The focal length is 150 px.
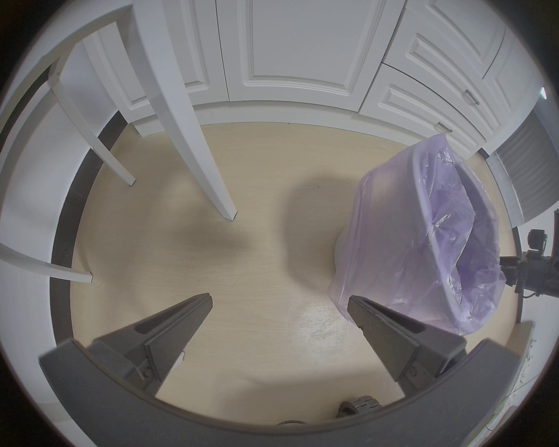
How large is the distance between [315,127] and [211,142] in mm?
350

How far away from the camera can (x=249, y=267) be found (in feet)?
0.985

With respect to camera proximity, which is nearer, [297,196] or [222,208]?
[222,208]

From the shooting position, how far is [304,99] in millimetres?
363

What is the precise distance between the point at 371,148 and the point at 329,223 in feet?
1.190

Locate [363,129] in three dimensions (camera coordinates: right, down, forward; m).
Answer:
(0.314, -0.350, 0.459)

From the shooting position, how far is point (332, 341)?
0.839 ft

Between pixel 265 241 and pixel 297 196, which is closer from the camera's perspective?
pixel 265 241

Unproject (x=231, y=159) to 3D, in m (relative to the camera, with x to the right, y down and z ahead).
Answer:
(-0.133, -0.179, 0.390)

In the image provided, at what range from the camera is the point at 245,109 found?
0.401m

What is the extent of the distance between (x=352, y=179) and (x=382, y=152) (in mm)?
222

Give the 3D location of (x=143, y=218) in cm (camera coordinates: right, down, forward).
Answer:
(-36.3, -1.5, 31.7)

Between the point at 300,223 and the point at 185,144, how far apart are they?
0.268 meters

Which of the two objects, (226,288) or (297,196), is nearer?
(226,288)

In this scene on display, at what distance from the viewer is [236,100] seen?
358 millimetres

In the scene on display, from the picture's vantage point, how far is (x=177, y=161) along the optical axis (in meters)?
0.381

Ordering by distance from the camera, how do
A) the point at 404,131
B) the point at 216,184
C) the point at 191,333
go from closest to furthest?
the point at 191,333 < the point at 216,184 < the point at 404,131

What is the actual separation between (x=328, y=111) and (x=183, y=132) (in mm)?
472

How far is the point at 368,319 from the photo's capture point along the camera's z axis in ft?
0.223

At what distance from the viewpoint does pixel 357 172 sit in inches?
16.00

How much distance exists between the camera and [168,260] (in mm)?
290

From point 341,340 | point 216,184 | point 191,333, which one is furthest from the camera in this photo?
point 341,340

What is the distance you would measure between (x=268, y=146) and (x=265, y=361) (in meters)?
0.535
